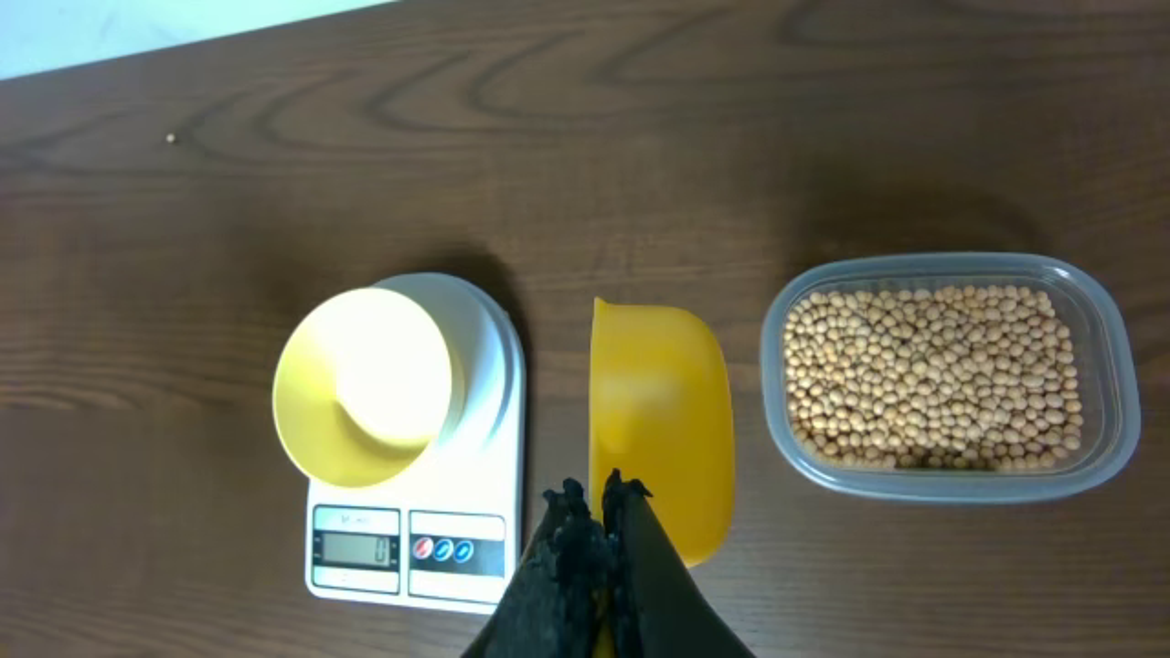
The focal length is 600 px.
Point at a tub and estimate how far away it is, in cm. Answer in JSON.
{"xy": [1103, 348], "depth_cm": 27.8}
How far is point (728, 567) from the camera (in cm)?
35.7
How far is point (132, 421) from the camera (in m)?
0.488
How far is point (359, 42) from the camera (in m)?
0.515
